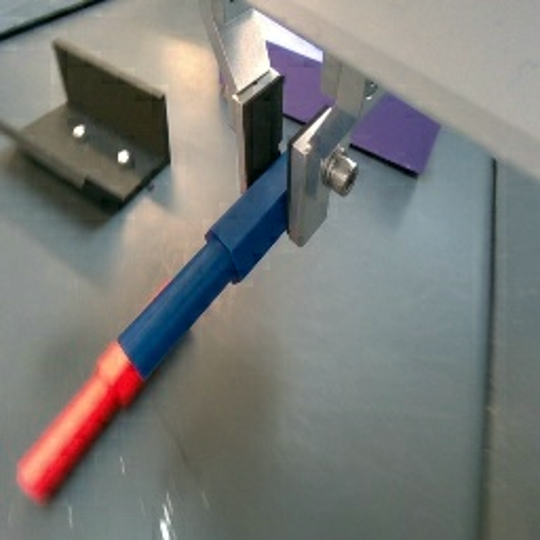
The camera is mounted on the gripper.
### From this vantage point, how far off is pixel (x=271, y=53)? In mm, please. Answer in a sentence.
The camera is separated from pixel (x=271, y=53) by 328 mm.

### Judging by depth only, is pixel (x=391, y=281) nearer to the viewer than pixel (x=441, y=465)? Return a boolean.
false

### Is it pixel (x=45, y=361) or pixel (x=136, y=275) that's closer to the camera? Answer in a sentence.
When pixel (x=45, y=361) and pixel (x=136, y=275) are compared by distance to the camera, the closer is pixel (x=45, y=361).

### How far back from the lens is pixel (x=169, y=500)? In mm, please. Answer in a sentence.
From the lens, pixel (x=169, y=500) is about 158 mm away.

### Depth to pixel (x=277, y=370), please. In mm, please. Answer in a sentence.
Judging by eye, pixel (x=277, y=370) is 201 mm from the camera.

